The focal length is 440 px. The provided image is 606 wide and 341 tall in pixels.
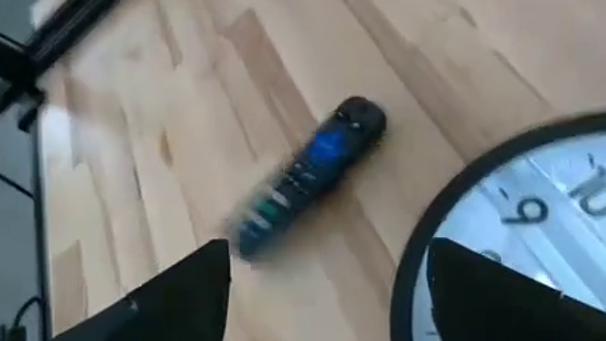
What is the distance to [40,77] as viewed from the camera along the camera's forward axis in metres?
0.612

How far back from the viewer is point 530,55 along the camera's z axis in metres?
0.280

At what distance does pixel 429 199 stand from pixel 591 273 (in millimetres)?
100

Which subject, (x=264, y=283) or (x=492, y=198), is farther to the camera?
(x=264, y=283)

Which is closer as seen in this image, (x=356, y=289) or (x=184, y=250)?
(x=356, y=289)

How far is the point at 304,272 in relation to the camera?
302 millimetres

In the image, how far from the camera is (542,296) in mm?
74

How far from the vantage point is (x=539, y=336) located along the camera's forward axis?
66 millimetres

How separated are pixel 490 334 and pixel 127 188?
409 millimetres

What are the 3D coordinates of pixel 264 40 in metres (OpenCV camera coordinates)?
(-0.035, -0.119, 0.408)

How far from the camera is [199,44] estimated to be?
45.6 cm

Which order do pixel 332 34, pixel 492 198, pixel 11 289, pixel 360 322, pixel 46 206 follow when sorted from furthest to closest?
1. pixel 11 289
2. pixel 46 206
3. pixel 332 34
4. pixel 360 322
5. pixel 492 198

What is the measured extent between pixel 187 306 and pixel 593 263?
0.192 m

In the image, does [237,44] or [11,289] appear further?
[11,289]

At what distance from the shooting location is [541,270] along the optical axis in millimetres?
203

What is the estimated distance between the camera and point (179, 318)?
0.218 feet

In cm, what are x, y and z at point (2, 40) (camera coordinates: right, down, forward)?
(-40.0, -17.3, 57.5)

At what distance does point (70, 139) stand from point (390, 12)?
1.287 ft

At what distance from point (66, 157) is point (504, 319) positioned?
53.2 cm

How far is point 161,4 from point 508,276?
0.531 m

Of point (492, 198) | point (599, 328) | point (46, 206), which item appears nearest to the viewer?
point (599, 328)

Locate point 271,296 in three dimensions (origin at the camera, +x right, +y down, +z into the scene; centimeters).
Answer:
(-2.2, 8.8, 30.7)

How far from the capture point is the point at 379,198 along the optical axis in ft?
0.963
